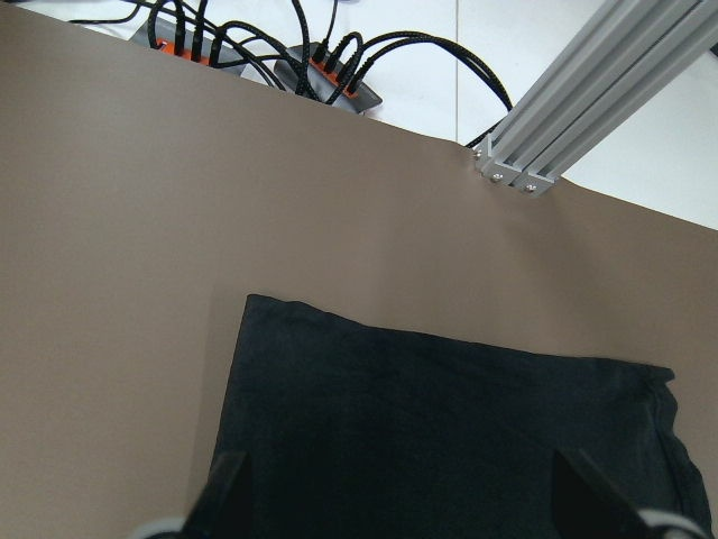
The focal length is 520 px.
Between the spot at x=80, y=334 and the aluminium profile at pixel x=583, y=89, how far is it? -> 13.0 inches.
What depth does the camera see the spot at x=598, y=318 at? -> 16.1 inches.
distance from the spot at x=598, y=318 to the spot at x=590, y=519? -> 12.8 inches.
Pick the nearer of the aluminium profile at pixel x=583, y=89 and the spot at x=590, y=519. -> The spot at x=590, y=519.
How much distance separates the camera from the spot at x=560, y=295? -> 15.8 inches.
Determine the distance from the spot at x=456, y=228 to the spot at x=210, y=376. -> 8.1 inches.
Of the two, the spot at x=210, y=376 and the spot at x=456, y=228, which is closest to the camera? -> The spot at x=210, y=376.
